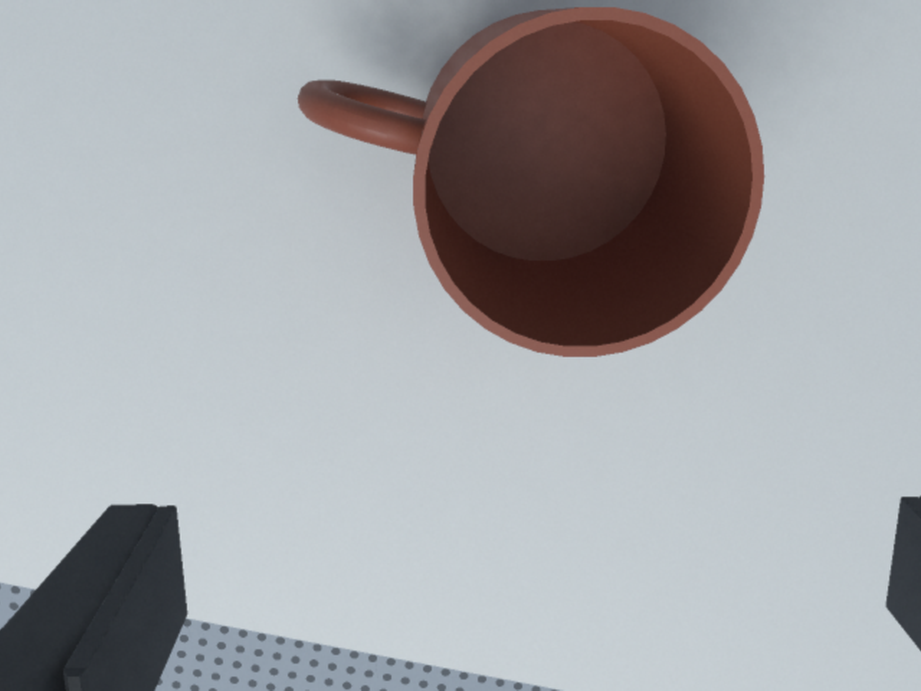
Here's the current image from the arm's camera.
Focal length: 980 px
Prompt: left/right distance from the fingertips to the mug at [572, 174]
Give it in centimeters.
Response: 3.7 centimeters to the right.

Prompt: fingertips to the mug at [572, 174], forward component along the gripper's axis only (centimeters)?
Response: Around 25.3 centimeters.

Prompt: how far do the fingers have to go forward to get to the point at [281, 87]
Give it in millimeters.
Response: Around 256 millimeters.

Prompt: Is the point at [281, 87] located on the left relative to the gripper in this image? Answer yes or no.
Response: Yes.

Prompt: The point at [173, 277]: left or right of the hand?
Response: Left.

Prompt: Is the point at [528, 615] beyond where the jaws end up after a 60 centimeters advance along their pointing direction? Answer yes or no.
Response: No.

